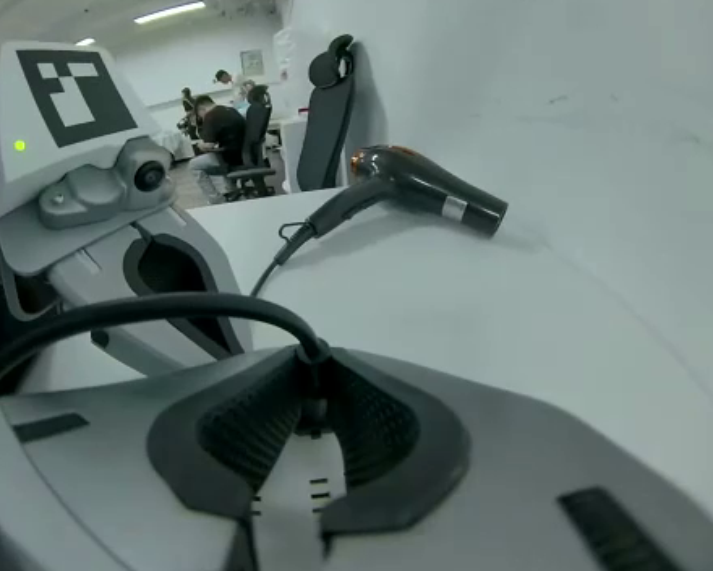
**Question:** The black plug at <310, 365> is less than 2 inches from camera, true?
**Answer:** No.

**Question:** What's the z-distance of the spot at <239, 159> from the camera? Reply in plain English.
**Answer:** 76.2 inches, roughly.

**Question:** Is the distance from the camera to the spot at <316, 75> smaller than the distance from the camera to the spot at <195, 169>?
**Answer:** Yes.

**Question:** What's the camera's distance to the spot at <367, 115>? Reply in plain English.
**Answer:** Its depth is about 27.9 inches.

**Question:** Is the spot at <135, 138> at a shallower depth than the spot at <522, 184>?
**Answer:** Yes.

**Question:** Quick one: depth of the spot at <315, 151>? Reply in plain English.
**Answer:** 33.2 inches or so.

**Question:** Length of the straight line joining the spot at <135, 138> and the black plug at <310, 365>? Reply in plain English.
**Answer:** It's about 5.3 inches.

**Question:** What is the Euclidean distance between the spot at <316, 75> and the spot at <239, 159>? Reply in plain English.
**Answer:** Just about 62.1 inches.

